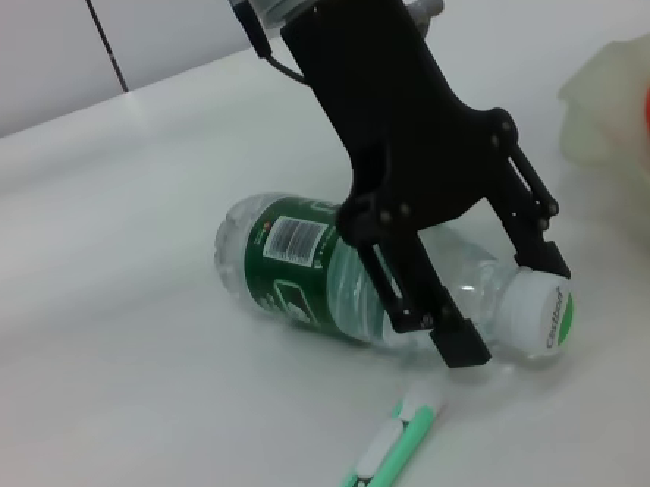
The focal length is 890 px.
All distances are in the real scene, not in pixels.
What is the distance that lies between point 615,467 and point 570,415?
0.102 feet

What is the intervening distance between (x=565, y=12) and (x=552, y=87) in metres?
0.152

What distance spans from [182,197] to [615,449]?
37.4 centimetres

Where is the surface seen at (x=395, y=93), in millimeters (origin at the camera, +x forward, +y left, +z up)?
(315, -25, 54)

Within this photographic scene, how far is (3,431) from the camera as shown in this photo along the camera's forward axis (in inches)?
17.15

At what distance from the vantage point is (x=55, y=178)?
71.4cm

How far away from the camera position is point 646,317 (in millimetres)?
379

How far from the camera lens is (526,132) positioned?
56.2 centimetres

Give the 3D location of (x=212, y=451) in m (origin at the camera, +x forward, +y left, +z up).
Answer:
(0.382, 0.048, -0.088)

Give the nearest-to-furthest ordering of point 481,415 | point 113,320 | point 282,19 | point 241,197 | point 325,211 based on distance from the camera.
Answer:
point 282,19, point 481,415, point 325,211, point 113,320, point 241,197

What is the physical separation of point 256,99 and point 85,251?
232 millimetres

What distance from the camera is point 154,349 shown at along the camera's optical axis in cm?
46.1

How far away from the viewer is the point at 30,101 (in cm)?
85.5

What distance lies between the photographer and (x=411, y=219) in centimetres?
31.9

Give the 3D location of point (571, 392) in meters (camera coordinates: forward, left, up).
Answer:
(0.353, -0.098, -0.059)

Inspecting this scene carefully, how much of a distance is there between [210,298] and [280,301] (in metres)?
0.097

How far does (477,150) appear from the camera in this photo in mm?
329

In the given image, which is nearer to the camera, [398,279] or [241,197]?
[398,279]

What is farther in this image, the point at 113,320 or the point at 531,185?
the point at 113,320

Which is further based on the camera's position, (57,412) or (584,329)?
(57,412)

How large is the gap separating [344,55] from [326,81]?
0.012 metres

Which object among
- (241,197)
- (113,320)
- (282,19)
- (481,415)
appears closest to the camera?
(282,19)

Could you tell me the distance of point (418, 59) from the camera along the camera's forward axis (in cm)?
31.6
